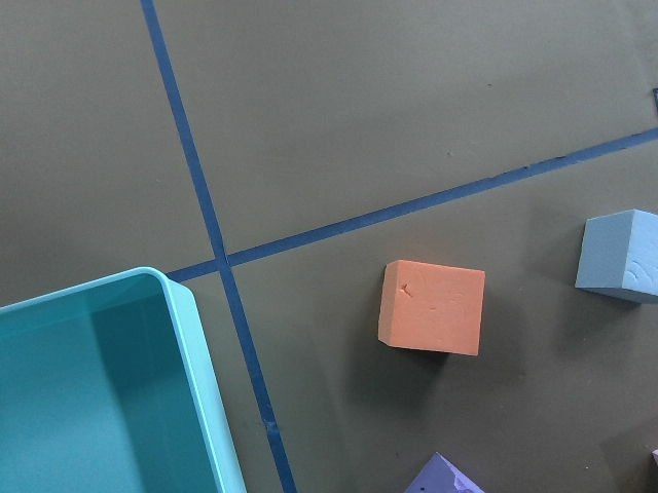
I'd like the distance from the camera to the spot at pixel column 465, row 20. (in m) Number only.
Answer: 0.415
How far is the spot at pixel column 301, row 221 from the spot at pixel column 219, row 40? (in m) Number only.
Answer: 0.167
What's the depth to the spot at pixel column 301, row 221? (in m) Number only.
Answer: 0.390
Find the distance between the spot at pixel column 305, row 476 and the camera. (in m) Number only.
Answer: 0.373
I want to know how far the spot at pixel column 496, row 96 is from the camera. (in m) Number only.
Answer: 0.410
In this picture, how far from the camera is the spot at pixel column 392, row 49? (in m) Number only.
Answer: 0.408
